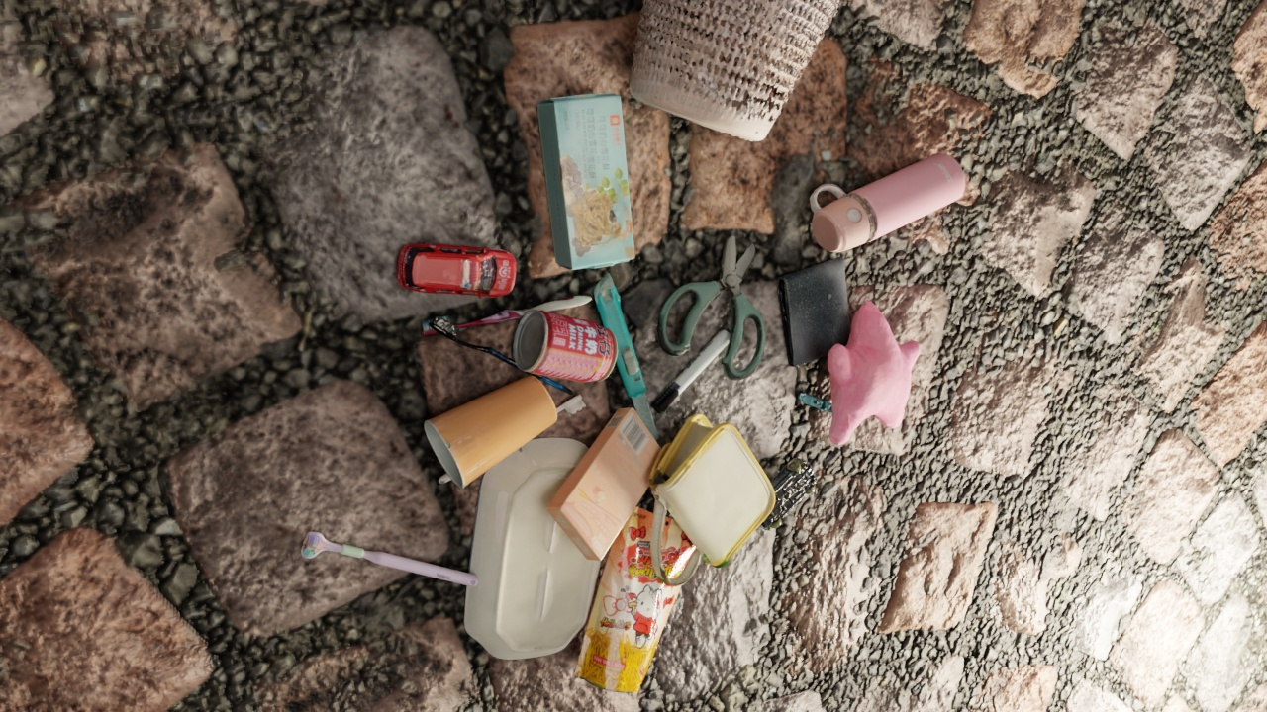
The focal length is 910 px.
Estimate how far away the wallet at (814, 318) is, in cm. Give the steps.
Edge pixels: (815, 265), (814, 360)
Real span ≈ 11.9 cm
Span in the image = √((815 - 814)² + (360 - 265)²) = 95 px
Distance = focal length × real span / span in the image = 910 × 11.9 / 95 = 114.0 cm
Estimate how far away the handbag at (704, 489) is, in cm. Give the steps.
Edge pixels: (688, 417), (688, 578)
Real span ≈ 18.9 cm
Span in the image = 578 - 417 = 161 px
Distance = focal length × real span / span in the image = 910 × 18.9 / 161 = 106.8 cm
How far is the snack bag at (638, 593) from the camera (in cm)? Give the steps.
Edge pixels: (667, 517), (604, 689)
Real span ≈ 21.7 cm
Span in the image = √((667 - 604)² + (689 - 517)²) = 183 px
Distance = focal length × real span / span in the image = 910 × 21.7 / 183 = 107.9 cm
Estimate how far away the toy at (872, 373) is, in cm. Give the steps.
Edge pixels: (872, 302), (839, 446)
Real span ≈ 18.8 cm
Span in the image = √((872 - 839)² + (446 - 302)²) = 148 px
Distance = focal length × real span / span in the image = 910 × 18.8 / 148 = 115.6 cm
